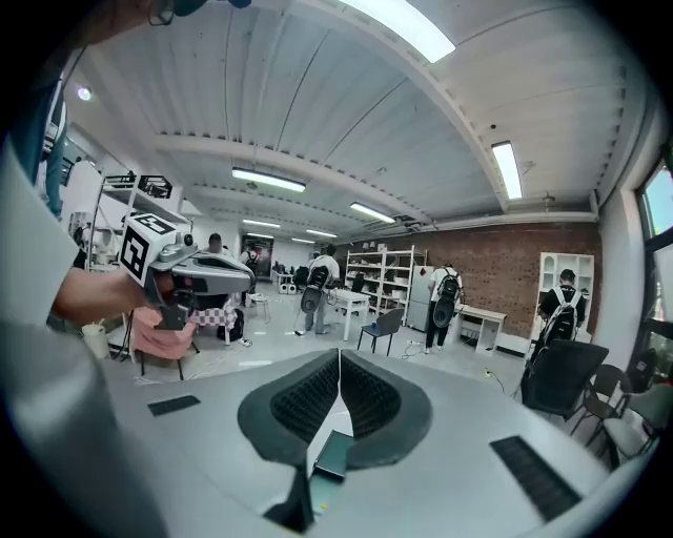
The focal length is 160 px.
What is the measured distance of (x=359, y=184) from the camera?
2.926 meters

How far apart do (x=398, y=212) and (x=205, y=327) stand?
5.319 m

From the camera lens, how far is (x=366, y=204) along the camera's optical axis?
3979mm

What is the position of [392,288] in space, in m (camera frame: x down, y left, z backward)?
(0.546, -1.633, -4.827)

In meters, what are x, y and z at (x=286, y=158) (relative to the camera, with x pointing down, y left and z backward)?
(-1.857, 0.884, -2.229)

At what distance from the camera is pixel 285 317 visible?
3.720 m

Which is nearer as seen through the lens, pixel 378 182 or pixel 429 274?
pixel 378 182

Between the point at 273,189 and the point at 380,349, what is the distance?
13.884ft

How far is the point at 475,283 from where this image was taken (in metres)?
3.042

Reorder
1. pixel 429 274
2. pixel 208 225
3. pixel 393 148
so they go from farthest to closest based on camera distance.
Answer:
pixel 208 225, pixel 429 274, pixel 393 148

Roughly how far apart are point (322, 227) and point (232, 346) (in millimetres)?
4990

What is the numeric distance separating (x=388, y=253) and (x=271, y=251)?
13.679ft

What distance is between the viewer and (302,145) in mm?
2016

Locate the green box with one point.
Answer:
(334, 455)

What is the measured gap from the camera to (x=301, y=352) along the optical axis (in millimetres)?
2265

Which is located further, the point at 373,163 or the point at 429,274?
the point at 429,274

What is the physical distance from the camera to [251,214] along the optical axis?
522.1 cm

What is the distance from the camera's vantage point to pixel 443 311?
2.324 meters
